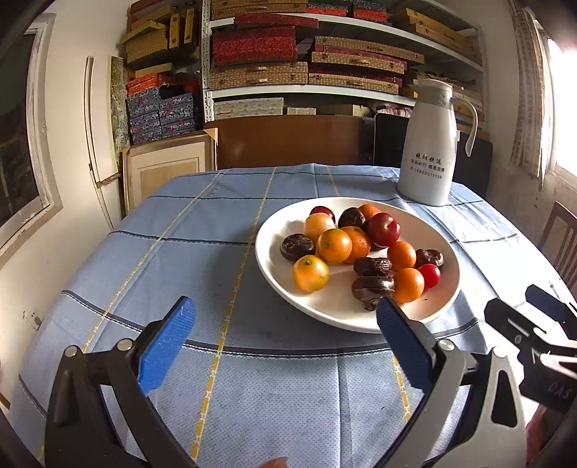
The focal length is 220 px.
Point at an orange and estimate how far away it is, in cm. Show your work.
Location: (333, 244)
Edges: (322, 233), (347, 258)
Size in the image = √((347 − 322)² + (258 − 233)²) = 35 px
Physical size ≈ 3.6 cm
Distance = focal length × physical size / size in the image = 220 × 3.6 / 35 = 22.6 cm
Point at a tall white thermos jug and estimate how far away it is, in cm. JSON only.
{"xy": [429, 150], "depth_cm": 38.4}
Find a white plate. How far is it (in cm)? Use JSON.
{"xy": [333, 304], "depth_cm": 20.8}
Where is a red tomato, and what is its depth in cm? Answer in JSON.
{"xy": [431, 273], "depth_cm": 20.4}
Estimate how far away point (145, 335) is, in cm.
7.0
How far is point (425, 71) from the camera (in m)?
1.016
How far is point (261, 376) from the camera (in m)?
0.156
